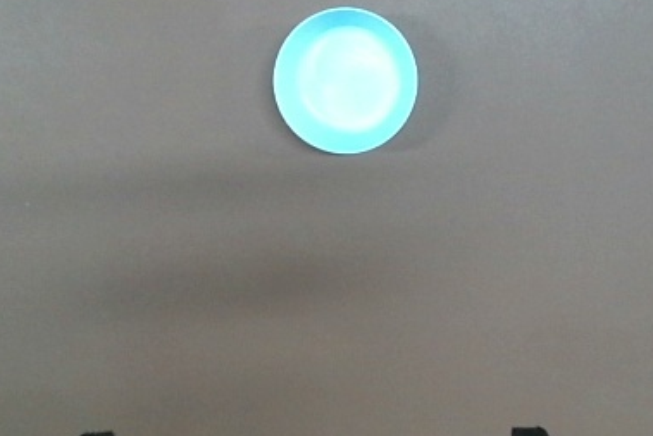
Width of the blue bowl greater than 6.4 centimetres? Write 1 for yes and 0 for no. 1
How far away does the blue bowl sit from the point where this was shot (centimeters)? 58.6 centimetres
